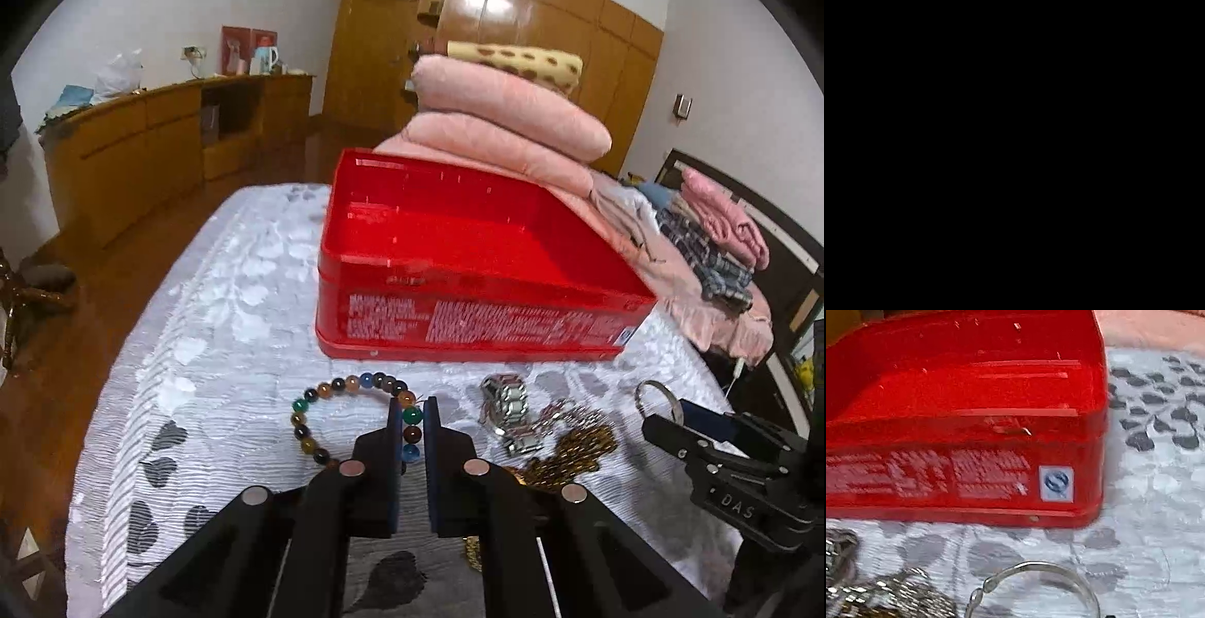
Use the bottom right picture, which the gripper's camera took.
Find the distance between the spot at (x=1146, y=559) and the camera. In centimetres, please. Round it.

16 centimetres

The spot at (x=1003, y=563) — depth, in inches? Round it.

7 inches

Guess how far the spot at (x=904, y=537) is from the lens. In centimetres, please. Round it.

19 centimetres

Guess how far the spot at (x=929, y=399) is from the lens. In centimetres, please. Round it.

32 centimetres

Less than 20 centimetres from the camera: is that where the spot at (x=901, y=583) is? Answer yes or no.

yes

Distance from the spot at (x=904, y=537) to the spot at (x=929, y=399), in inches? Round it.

7 inches

